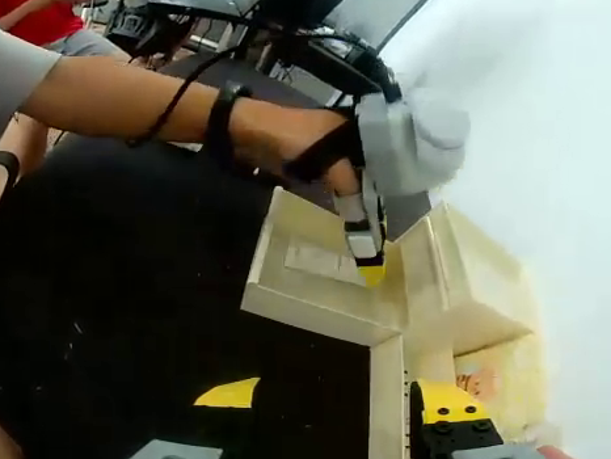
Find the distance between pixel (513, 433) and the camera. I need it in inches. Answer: 6.6 inches, roughly.
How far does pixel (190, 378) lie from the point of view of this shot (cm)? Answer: Approximately 19.5 centimetres.
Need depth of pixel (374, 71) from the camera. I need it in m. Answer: About 1.218 metres from the camera.
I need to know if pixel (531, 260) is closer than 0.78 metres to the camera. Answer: yep
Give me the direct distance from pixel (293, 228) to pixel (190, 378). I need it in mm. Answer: That's roughly 207 millimetres.
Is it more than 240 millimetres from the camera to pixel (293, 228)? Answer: yep
